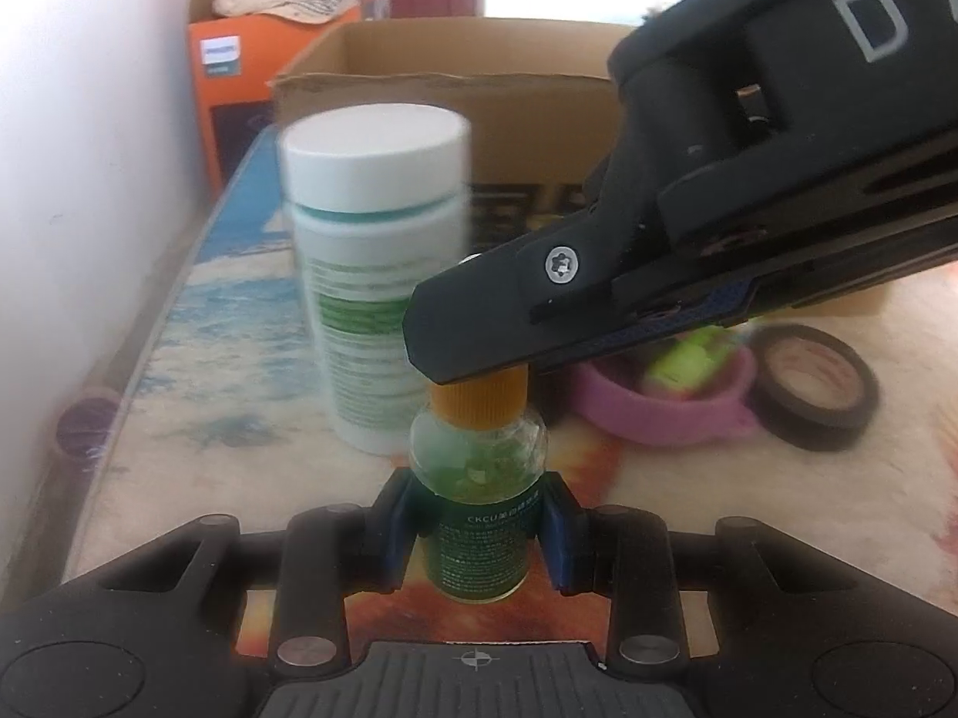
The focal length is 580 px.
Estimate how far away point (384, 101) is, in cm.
17.2
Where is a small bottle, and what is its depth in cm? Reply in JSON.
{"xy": [479, 440], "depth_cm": 10.5}
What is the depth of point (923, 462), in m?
0.187
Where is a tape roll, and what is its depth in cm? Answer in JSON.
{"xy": [813, 394], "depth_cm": 20.6}
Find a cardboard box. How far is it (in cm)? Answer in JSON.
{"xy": [235, 54], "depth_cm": 110.1}
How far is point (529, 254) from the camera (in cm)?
7.5
